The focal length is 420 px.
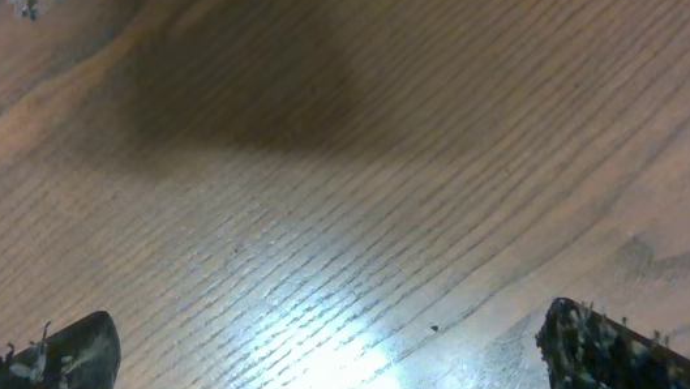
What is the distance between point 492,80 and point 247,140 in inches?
4.03

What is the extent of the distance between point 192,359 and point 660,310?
20.6 cm

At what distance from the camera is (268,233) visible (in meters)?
0.17

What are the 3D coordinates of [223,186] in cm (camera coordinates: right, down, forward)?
(-4.9, -0.3, 16.8)

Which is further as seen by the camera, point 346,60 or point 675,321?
point 675,321

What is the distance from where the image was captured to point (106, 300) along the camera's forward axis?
0.17 meters

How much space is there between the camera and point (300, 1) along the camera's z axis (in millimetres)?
164

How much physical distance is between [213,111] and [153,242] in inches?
2.30

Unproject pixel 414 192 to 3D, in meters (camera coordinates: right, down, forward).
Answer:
(0.028, -0.001, 0.177)

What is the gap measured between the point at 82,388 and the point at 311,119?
0.389 feet

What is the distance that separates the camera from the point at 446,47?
0.17 m

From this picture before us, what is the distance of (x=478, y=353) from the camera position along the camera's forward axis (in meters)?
0.19

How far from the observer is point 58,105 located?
0.518 feet

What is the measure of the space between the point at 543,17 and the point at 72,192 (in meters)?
0.20

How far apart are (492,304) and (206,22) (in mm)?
166

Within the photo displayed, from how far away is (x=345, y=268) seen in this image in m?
0.18

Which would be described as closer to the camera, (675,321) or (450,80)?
(450,80)

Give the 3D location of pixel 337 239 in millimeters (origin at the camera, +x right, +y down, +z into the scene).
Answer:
(-3, 19, 176)

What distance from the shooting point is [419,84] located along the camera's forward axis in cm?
17.3

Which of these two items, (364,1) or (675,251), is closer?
(364,1)

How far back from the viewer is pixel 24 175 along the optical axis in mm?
159
